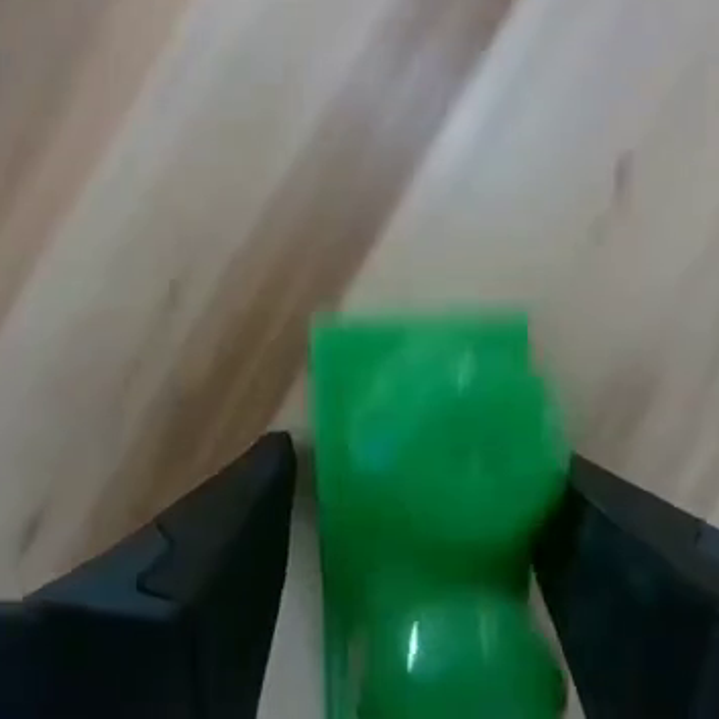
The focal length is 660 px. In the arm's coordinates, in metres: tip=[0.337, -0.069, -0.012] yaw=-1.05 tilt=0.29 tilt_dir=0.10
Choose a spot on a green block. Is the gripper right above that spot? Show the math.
Green block: at (426, 445)
Where the gripper would land: (413, 473)
Error right in the picture ≈ -0.004 m
Error up in the picture ≈ 0.011 m
Picture right, in the arm's axes = (cos(yaw), sin(yaw)) = (cos(-1.05), sin(-1.05)) = (0.498, -0.867)
Picture up, in the arm's axes = (-sin(yaw), cos(yaw)) = (0.867, 0.498)
Move = error right · picture right + error up · picture up = -0.004 · (0.498, -0.867) + 0.011 · (0.867, 0.498) = (0.008, 0.009) m
Target = tip + move = (0.337, -0.069) + (0.008, 0.009) = (0.345, -0.060) m
Length of the move = √(0.008² + 0.009²) = 0.012 m
Lined up (within 0.02 m)? 0.012 < 0.02, so yes
